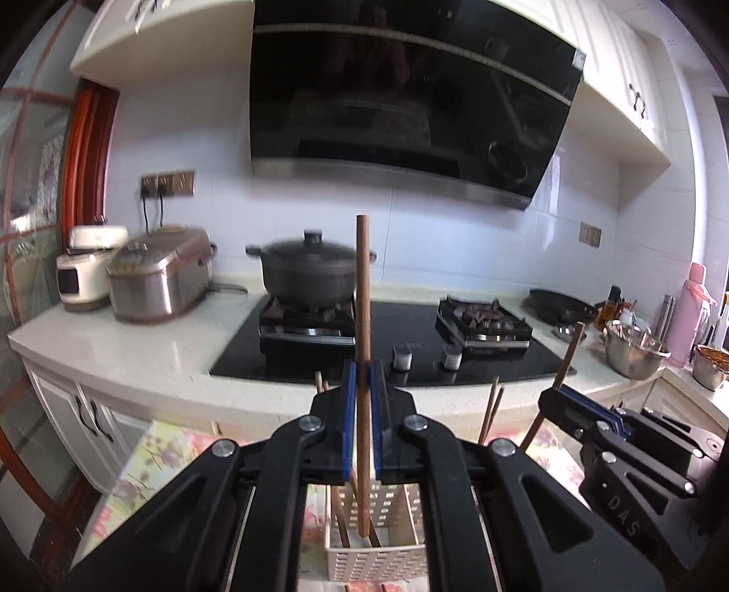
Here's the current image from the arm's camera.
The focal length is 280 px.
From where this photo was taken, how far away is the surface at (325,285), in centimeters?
55.7 centimeters.

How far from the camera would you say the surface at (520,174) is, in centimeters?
72.0 centimeters.

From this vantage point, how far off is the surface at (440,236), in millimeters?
917 millimeters.

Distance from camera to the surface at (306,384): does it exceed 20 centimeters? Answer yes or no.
Yes.

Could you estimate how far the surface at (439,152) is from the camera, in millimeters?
688 millimeters.

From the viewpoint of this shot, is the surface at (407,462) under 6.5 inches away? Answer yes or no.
Yes.

